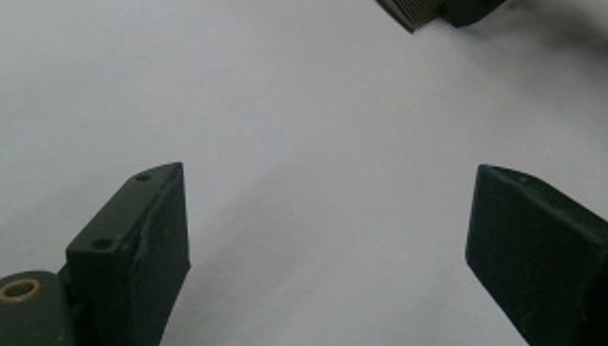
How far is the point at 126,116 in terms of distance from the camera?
0.156 metres

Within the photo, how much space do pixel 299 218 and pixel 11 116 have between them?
0.321ft

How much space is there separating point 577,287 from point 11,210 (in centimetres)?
13.5

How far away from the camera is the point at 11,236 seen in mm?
122

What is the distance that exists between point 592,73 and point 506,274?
0.876 feet

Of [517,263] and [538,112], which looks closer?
[517,263]

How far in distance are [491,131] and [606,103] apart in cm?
11.1

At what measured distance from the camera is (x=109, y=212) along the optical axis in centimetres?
8.0

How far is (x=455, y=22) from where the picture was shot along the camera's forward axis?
0.859 feet

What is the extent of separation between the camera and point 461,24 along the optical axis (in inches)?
10.29

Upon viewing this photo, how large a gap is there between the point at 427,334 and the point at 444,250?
3.5 cm

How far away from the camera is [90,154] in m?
0.144

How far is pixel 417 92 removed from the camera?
22.4 cm

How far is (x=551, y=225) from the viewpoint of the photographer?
7.9cm

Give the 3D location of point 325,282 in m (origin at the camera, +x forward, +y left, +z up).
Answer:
(0.152, -0.007, -0.036)

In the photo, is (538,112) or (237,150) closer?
(237,150)

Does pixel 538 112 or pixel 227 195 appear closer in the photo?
pixel 227 195

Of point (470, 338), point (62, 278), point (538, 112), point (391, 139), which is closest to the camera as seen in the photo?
point (62, 278)

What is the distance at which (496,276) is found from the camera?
0.094m

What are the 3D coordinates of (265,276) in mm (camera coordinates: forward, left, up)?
(145, 12, -33)

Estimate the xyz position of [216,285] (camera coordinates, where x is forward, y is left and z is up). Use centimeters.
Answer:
(13.7, 2.6, -3.4)

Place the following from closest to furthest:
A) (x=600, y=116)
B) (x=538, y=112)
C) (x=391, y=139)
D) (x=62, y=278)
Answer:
(x=62, y=278), (x=391, y=139), (x=538, y=112), (x=600, y=116)

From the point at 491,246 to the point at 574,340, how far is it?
2.6cm
